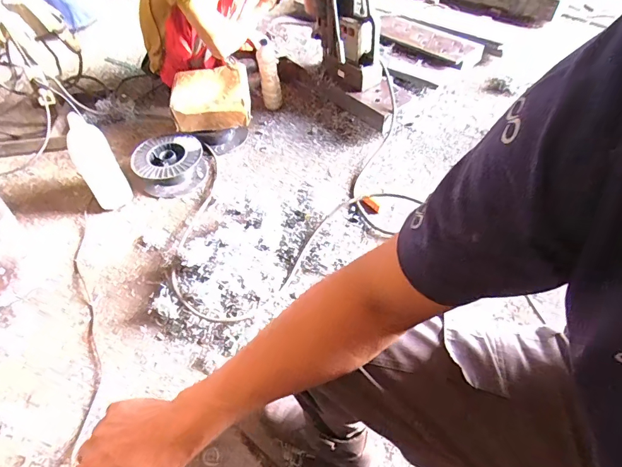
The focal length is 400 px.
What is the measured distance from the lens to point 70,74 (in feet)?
6.342

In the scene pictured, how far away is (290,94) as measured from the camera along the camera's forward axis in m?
1.910

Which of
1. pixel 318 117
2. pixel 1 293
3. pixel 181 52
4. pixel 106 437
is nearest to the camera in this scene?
pixel 106 437

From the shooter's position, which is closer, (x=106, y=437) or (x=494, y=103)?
(x=106, y=437)

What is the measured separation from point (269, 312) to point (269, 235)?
27.8cm

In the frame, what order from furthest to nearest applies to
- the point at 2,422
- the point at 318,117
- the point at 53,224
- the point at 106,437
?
1. the point at 318,117
2. the point at 53,224
3. the point at 2,422
4. the point at 106,437

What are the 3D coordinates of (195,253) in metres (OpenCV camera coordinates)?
(-0.361, 0.062, 1.257)

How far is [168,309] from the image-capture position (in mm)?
1174

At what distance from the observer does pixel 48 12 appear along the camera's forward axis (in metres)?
1.654

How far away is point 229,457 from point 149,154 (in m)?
1.286

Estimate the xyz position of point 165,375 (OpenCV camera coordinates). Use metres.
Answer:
(-0.403, 0.395, 1.119)

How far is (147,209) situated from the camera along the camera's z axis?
1.523 meters

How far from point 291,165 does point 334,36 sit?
1.773 feet

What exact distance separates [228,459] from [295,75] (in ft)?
5.759

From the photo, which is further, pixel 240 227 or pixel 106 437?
pixel 240 227

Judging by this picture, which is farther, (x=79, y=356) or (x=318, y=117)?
(x=318, y=117)

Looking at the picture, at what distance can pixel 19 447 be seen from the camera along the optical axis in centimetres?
100.3

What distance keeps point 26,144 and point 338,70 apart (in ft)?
4.743

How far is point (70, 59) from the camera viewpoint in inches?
73.49

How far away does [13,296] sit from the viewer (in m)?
1.246

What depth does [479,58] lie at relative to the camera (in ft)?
6.623

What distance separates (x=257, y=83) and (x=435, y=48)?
36.45 inches

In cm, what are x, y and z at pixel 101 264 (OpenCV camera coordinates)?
(-71.5, 10.5, 137.9)
